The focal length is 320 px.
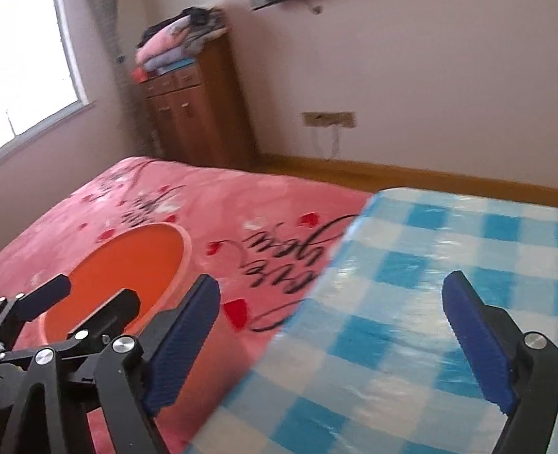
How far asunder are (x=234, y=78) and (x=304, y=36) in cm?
63.4

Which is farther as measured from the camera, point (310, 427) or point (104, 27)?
point (104, 27)

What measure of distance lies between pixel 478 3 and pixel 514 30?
0.18 metres

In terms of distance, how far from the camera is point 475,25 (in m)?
0.89

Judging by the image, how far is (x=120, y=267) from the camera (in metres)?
0.39

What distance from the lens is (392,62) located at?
1.25 metres

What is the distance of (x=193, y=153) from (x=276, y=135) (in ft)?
2.19

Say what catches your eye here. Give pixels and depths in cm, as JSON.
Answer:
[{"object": "basin", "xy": [126, 269], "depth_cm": 39.3}, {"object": "blue checked cloth", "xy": [538, 290], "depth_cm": 26.4}]

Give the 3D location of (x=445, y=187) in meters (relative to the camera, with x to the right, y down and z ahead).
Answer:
(0.838, -0.188, 1.440)

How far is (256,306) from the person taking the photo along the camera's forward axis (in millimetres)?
545

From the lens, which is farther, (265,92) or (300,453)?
(265,92)

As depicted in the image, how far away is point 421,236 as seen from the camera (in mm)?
401

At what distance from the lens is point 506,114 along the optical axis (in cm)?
103.0

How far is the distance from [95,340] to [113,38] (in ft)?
9.19

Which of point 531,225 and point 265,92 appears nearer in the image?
point 531,225

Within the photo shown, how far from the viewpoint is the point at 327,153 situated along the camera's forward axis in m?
1.86

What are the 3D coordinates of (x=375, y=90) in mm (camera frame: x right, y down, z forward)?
(459, -666, 1396)

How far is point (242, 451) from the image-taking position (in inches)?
9.83
